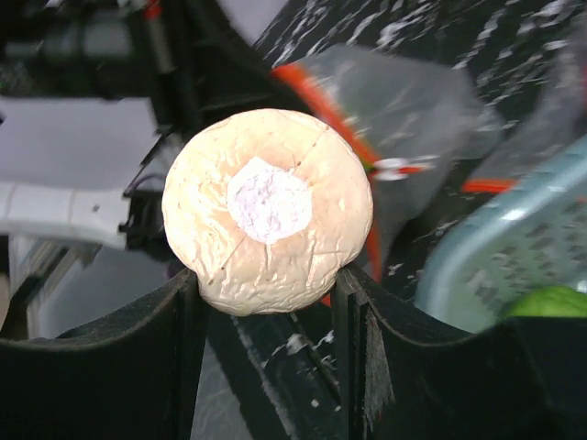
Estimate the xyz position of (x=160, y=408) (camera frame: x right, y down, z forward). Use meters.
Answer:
(-0.027, 0.038, 0.073)

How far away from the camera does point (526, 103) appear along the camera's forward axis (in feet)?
1.20

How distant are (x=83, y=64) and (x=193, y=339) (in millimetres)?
190

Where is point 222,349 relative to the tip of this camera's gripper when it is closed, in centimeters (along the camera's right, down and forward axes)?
(-9.0, 15.6, 34.4)

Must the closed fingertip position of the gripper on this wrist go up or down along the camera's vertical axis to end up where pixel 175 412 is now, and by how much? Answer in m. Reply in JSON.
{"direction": "down", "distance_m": 0.027}

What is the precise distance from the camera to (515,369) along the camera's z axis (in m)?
0.04

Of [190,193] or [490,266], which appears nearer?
[190,193]

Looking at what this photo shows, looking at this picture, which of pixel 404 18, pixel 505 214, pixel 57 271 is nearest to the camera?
pixel 505 214

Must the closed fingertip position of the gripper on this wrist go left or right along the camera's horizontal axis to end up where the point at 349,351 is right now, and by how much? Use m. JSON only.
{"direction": "right", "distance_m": 0.023}

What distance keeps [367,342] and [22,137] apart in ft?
2.48

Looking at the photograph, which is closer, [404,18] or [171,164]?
[404,18]

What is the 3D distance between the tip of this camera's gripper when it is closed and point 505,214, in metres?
0.13

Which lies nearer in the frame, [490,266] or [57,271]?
[490,266]

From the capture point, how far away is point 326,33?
22.46 inches

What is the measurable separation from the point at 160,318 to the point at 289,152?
0.214 feet

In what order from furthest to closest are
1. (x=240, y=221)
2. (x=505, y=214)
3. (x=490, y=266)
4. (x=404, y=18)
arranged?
1. (x=404, y=18)
2. (x=490, y=266)
3. (x=505, y=214)
4. (x=240, y=221)

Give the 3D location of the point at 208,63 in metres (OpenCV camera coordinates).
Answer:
(-0.052, -0.098, 0.219)

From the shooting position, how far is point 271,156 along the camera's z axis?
0.389 ft

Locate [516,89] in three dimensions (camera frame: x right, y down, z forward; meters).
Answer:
(0.234, -0.141, 0.376)

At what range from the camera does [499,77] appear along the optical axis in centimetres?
39.0

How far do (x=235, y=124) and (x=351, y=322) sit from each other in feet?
0.24

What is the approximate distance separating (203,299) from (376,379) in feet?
0.21

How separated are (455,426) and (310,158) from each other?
3.53 inches

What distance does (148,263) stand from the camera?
2.165 feet

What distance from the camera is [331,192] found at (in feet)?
0.40

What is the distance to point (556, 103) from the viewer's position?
350 millimetres

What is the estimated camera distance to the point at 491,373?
0.126 ft
